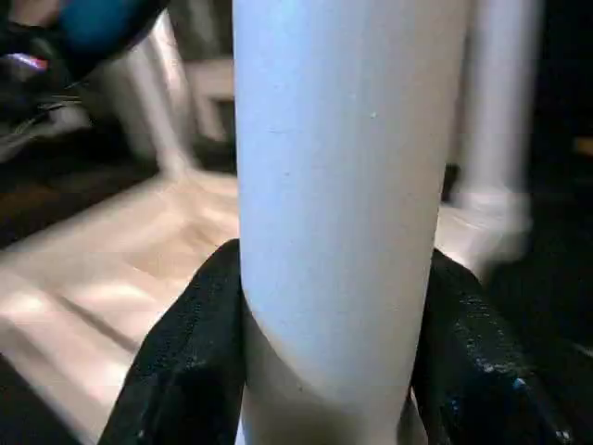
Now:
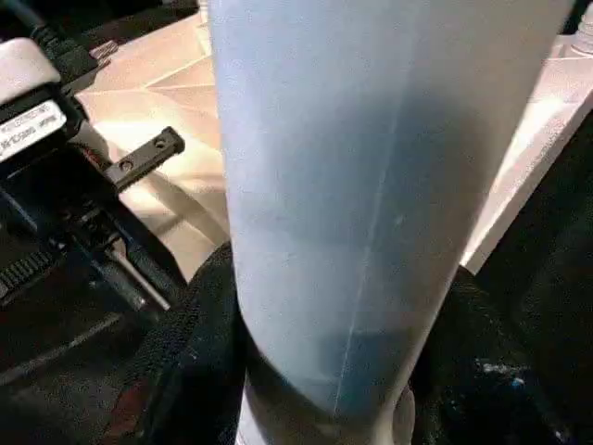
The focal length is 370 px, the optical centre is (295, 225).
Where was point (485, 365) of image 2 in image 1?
on the gripper
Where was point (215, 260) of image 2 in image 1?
on the gripper
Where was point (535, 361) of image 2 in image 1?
on the gripper
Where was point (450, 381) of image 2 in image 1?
on the gripper
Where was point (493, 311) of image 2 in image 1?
on the gripper
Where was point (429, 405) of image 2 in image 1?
on the gripper
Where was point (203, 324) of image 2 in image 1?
on the gripper
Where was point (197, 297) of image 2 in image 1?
on the gripper
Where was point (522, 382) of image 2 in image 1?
on the gripper
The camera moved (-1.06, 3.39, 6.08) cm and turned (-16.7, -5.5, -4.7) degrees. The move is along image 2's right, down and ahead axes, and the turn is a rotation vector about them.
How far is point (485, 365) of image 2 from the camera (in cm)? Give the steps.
In image 1: it moves with the camera, so can't triangulate
Estimated depth ≈ 6.0 cm
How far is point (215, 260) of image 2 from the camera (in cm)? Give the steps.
In image 1: it moves with the camera, so can't triangulate
Estimated depth ≈ 8.5 cm
